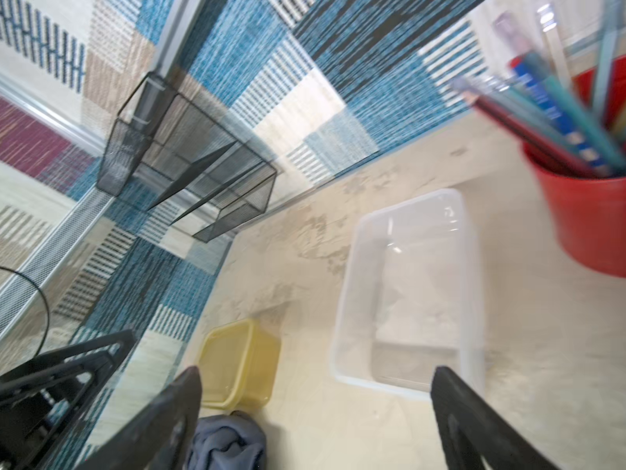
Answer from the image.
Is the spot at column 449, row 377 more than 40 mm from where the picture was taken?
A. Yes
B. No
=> A.
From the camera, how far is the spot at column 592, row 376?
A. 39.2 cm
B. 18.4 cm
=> B.
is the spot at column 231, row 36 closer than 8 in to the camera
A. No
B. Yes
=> A.
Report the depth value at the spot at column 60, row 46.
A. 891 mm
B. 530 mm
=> B.
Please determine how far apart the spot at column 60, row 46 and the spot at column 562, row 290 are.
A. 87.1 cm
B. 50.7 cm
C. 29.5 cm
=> A.
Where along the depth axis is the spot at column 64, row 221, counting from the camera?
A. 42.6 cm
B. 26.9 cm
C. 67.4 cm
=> C.
